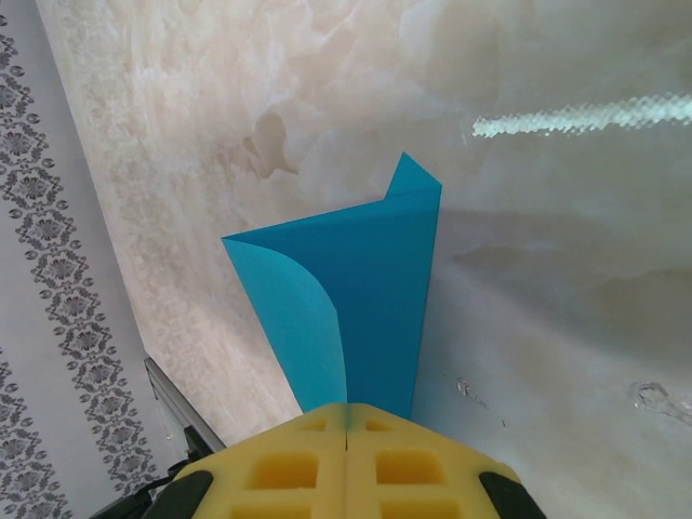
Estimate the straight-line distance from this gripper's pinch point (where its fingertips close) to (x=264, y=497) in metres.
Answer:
0.038

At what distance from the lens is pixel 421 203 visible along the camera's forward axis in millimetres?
123

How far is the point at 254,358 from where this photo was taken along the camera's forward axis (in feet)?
0.900

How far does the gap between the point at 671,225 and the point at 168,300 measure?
41.7cm

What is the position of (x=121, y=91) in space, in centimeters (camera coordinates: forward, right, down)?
(33.6, -17.9, -13.8)

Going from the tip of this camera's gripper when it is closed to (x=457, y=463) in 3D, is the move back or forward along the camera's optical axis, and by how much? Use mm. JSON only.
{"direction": "back", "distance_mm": 28}

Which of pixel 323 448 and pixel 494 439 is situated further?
pixel 494 439

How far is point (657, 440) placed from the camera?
0.304 ft

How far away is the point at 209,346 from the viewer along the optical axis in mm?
352

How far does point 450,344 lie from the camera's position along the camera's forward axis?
13.4cm

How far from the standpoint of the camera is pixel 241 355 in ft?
0.955

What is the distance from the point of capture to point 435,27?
0.106 m

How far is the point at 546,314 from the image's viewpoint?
10.5 centimetres

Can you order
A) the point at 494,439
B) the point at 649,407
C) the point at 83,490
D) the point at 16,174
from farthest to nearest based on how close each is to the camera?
the point at 83,490 → the point at 16,174 → the point at 494,439 → the point at 649,407

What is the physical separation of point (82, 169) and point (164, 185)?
0.355 meters

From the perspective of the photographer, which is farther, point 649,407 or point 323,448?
point 649,407

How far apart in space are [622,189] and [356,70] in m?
0.083

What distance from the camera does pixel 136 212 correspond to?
41.5 cm

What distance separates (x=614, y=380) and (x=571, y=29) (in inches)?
2.99

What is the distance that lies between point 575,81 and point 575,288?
4.5 centimetres

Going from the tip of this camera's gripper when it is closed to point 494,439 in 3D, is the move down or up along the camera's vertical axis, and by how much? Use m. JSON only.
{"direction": "down", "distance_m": 0.019}

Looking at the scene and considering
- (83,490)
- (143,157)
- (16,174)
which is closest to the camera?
(143,157)

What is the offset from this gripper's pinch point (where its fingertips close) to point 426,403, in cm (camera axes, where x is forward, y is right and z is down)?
(5.8, 2.8, 1.5)

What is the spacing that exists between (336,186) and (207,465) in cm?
10.9

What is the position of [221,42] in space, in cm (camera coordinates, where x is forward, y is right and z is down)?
(19.1, -5.7, -10.0)

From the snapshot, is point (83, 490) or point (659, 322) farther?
point (83, 490)

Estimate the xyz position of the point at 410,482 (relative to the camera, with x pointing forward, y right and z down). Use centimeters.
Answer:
(7.2, 1.1, 3.7)
